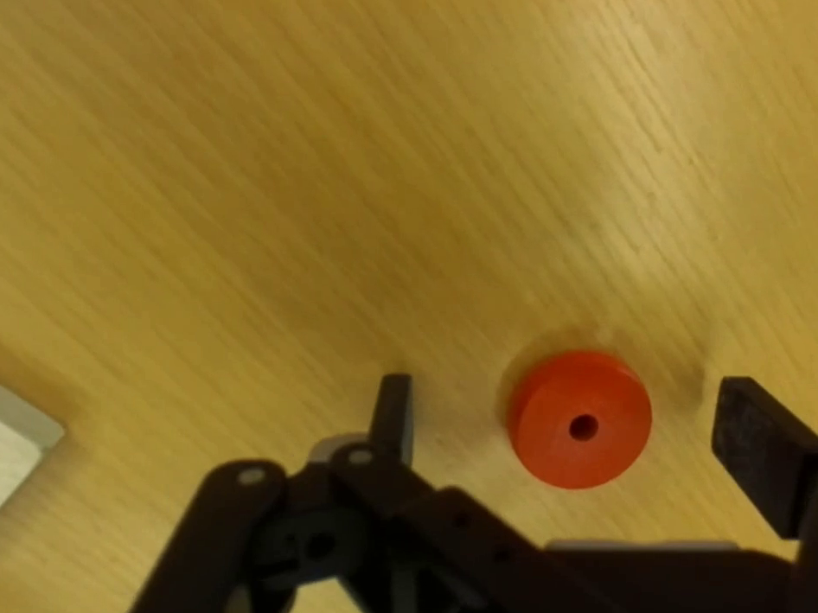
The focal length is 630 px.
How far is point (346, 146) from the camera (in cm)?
14.5
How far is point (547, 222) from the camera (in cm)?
15.5
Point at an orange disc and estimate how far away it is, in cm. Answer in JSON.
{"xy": [581, 401], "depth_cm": 16.0}
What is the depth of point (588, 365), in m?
0.159
